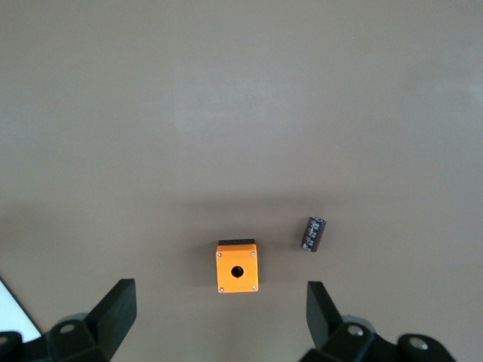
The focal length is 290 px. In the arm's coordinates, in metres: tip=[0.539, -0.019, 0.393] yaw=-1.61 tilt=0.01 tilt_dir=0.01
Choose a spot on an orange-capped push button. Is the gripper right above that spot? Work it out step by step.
Orange-capped push button: pixel (237, 256)
Where the gripper would land: (235, 192)
Gap right in the picture ≈ 0.001 m
Gap up in the picture ≈ -0.104 m
Picture right, in the arm's axes = (cos(yaw), sin(yaw)) = (cos(-1.61), sin(-1.61)) = (-0.039, -0.999)
Picture up, in the arm's axes = (-sin(yaw), cos(yaw)) = (0.999, -0.039)
Move = gap right * picture right + gap up * picture up = 0.001 * (-0.039, -0.999) + (-0.104) * (0.999, -0.039) = (-0.104, 0.003) m
Goal = tip + move = (0.539, -0.019) + (-0.104, 0.003) = (0.435, -0.016) m
Length of the move = sqrt((-0.104)^2 + 0.003^2) = 0.104 m
Lined up (within 0.02 m)? 0.104 >= 0.02, so no
